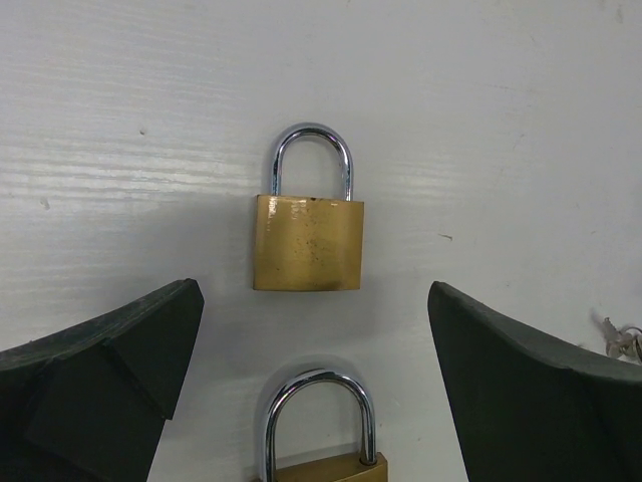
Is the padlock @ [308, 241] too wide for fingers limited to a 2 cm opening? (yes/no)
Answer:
yes
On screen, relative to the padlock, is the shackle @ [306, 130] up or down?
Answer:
up
